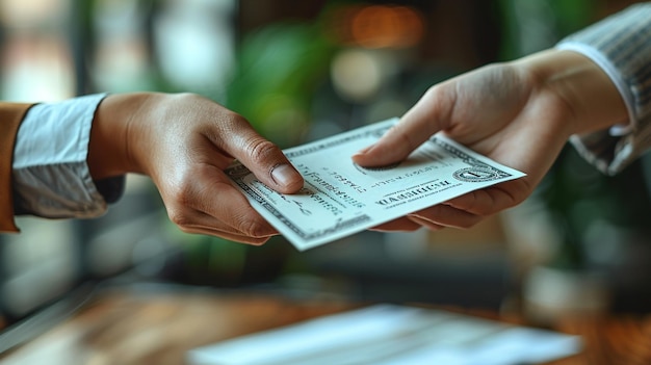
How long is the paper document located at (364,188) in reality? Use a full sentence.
The longest visible dimension of the paper document located at (364,188) is 16 centimeters.

